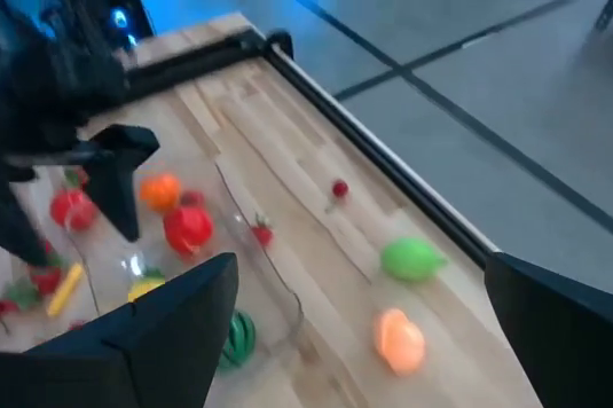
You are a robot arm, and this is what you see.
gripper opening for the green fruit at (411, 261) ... 5.0 cm
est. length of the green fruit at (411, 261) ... 7.9 cm
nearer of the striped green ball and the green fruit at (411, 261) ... the striped green ball
